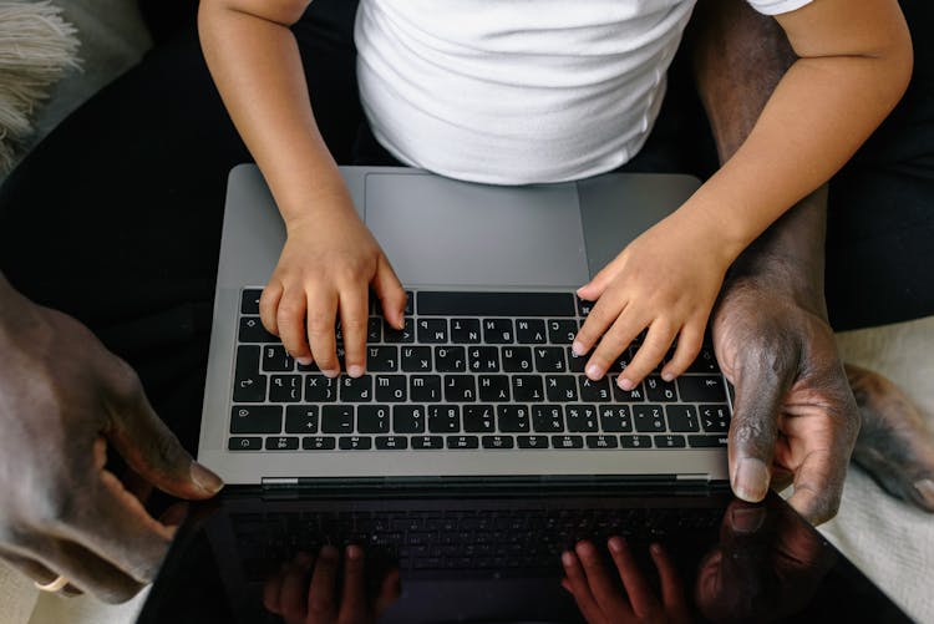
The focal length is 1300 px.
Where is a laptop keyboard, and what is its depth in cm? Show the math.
Location: (467, 386)
Opposite edges: (235, 382), (725, 390)
Apparent size = √((725 − 235)² + (390 − 382)²) = 490 px
True size ≈ 27.3 cm
Distance from the camera = focal length × true size ÷ apparent size = 1300 × 27.3 ÷ 490 = 72.4 cm
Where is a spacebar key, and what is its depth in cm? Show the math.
Location: (493, 304)
Opposite edges: (415, 303), (573, 304)
Apparent size = √((573 − 415)² + (304 − 303)²) = 158 px
True size ≈ 9.2 cm
Distance from the camera = focal length × true size ÷ apparent size = 1300 × 9.2 ÷ 158 = 75.7 cm
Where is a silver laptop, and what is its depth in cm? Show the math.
Location: (456, 345)
Opposite edges: (213, 349), (710, 349)
Apparent size = 710 − 213 = 497 px
True size ≈ 27.9 cm
Distance from the camera = focal length × true size ÷ apparent size = 1300 × 27.9 ÷ 497 = 73.0 cm
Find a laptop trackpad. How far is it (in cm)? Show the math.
Location: (476, 233)
Opposite edges: (366, 216), (583, 248)
Apparent size = √((583 − 366)² + (248 − 216)²) = 219 px
True size ≈ 13.4 cm
Distance from the camera = focal length × true size ÷ apparent size = 1300 × 13.4 ÷ 219 = 79.5 cm
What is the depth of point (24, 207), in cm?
83.4
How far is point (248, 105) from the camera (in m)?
0.775
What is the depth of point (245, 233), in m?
0.776
